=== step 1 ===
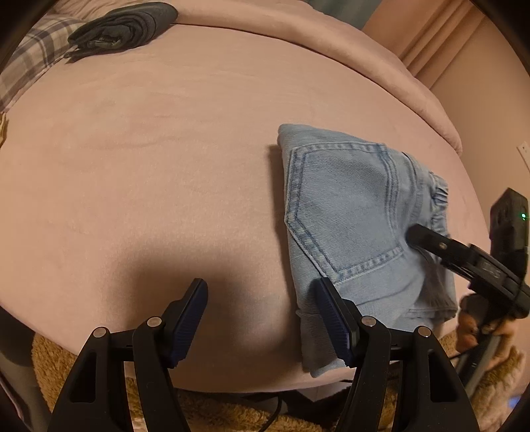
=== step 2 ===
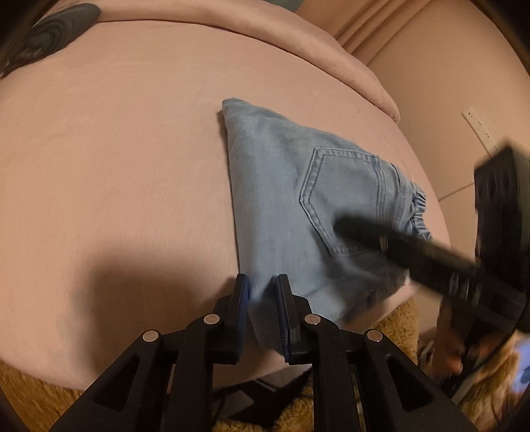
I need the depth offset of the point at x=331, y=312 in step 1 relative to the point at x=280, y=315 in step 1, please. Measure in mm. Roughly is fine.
-49
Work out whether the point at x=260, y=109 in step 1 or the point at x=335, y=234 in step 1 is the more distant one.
point at x=260, y=109 in step 1
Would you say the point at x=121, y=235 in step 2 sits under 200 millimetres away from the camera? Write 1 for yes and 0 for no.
1
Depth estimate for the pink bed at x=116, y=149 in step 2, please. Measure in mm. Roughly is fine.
127
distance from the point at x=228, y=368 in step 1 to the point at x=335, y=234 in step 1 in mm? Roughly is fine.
120
